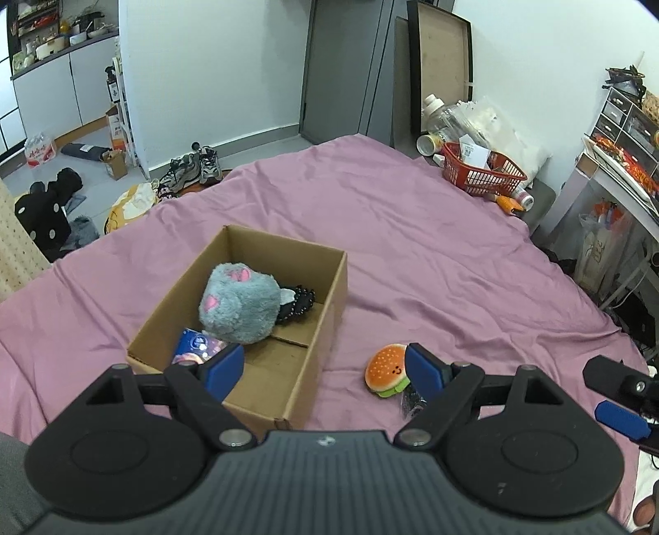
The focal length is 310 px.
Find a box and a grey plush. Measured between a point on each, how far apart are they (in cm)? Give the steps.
Box: at (330, 305), depth: about 28.1 cm
Grey plush: at (239, 305), depth: about 28.5 cm
Gap across the image: about 8.7 cm
Depth gap = 28.5 - 28.1 = 0.4 cm
Total distance = sqrt(gap across the image^2 + depth gap^2) = sqrt(8.7^2 + 0.4^2) = 8.7 cm
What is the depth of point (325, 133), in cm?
157.4
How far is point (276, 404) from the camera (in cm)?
29.5
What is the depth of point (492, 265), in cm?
46.1
